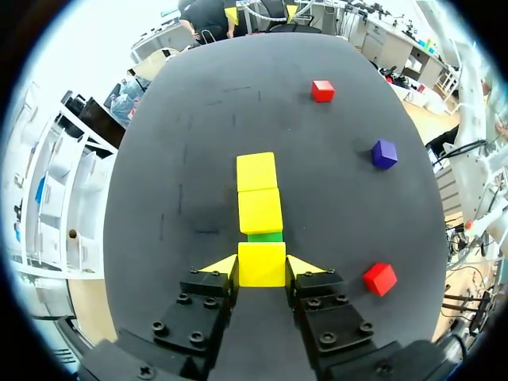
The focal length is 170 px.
Input: Taking image rows numbered from the top, is the row of the purple cube at (383, 151) minus the row of the red cube at (323, 91) negative or positive?
Output: positive
Input: Reading the scene left to right like a line of text, which comes first, the top yellow cube at (256, 175) or the purple cube at (383, 151)?
Output: the top yellow cube
Input: To drag a selection box from the center of the red cube at (323, 91) to the center of the purple cube at (383, 151) in top-origin pixel coordinates, would the y displacement be negative or positive?
Output: positive
Input: Rotate this picture by 180°. Which side is the purple cube at (383, 151) on relative to the top yellow cube at (256, 175), left or right?
Output: left
